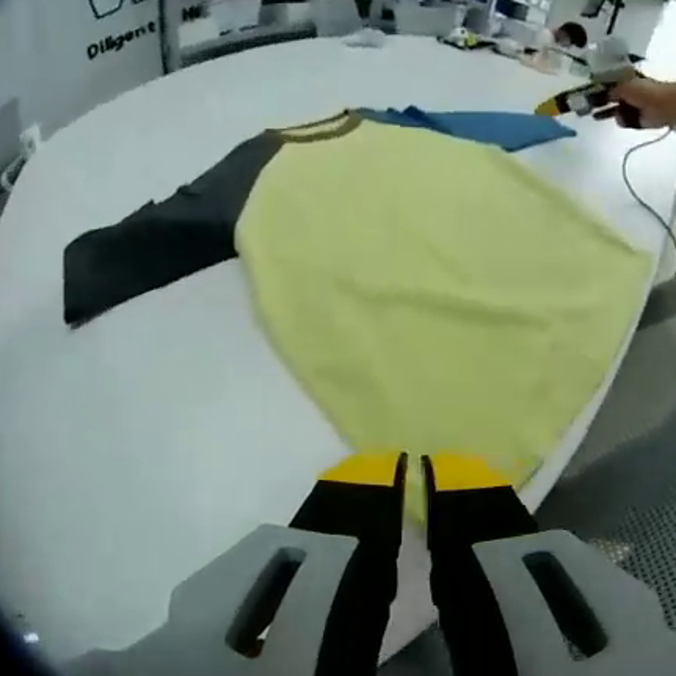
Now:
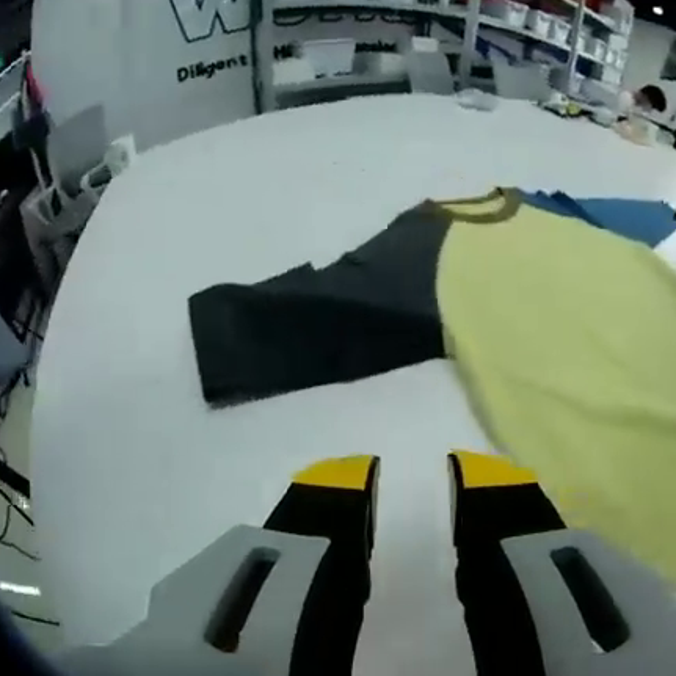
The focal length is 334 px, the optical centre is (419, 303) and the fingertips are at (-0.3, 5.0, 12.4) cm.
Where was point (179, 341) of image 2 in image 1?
[55, 283]
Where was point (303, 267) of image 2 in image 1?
[147, 205]
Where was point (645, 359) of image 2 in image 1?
[477, 254]
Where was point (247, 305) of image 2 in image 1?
[100, 243]
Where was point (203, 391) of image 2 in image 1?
[64, 316]
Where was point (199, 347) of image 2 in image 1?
[67, 284]
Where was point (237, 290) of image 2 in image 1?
[96, 234]
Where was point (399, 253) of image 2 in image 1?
[226, 178]
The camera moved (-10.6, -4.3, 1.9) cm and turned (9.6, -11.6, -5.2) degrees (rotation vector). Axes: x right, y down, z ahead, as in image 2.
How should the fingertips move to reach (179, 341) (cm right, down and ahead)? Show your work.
Same point in image 1: (55, 283)
Lens distortion: too large to triangulate
Estimated depth ≈ 21.9 cm
Right of the camera ≈ -19.5 cm
Down from the camera ≈ 3.1 cm
Offset = (right, down, depth) - fingertips = (-19.5, 3.1, 21.9) - (-0.3, 5.0, 12.4) = (-19.2, -1.9, 9.5) cm
Would closing now pinch that exact spot? no
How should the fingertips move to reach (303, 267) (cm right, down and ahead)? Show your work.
Same point in image 1: (147, 205)
Lens distortion: too large to triangulate
Estimated depth ≈ 29.1 cm
Right of the camera ≈ -10.6 cm
Down from the camera ≈ -3.3 cm
Offset = (right, down, depth) - fingertips = (-10.6, -3.3, 29.1) - (-0.3, 5.0, 12.4) = (-10.3, -8.3, 16.7) cm
Would closing now pinch that exact spot? no
